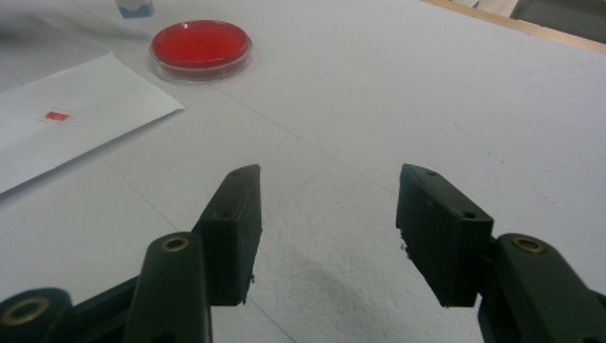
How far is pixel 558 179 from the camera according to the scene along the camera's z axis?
7.38 inches

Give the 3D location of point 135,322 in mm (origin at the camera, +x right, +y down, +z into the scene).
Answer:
(-26, 23, 47)

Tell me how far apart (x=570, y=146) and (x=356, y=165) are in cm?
15.2

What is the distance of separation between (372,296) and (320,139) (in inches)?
4.00

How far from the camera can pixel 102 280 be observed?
132mm

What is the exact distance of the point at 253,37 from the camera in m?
0.290

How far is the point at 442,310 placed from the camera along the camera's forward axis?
131 mm

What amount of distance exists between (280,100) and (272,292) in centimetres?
13.9

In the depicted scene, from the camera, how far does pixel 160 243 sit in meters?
0.066

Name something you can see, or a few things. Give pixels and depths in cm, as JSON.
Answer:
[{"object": "white table", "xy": [429, 86], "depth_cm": 25.0}]

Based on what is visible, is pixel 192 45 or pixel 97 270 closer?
pixel 97 270

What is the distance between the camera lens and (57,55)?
25.2cm

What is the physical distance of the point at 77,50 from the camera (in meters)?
0.258

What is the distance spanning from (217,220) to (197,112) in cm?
16.0

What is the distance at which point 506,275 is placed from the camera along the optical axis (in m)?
0.060

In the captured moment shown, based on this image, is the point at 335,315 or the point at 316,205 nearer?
the point at 335,315

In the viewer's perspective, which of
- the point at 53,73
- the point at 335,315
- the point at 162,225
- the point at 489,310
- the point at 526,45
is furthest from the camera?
the point at 526,45

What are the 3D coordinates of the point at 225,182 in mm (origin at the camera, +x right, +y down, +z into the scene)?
(-22, 3, 89)
